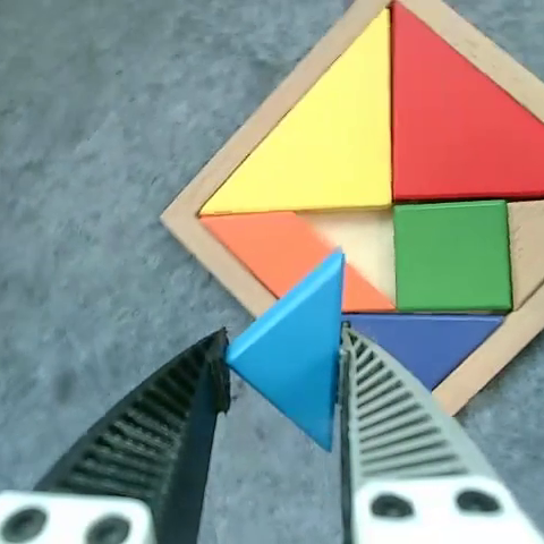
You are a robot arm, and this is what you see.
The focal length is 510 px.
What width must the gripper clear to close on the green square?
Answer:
Best guess: 3.4 cm.
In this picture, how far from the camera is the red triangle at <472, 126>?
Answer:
That's 16.4 cm.
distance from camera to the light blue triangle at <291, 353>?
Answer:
Depth: 11.5 cm.
